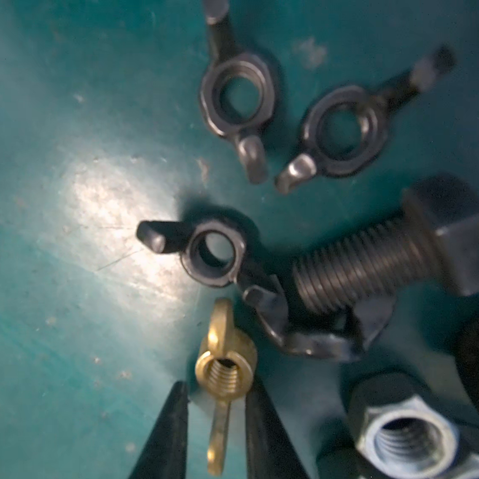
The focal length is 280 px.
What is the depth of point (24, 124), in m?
0.090
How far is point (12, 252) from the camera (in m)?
0.101
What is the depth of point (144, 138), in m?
0.084
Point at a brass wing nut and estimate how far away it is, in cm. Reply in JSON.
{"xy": [227, 353], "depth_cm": 8.0}
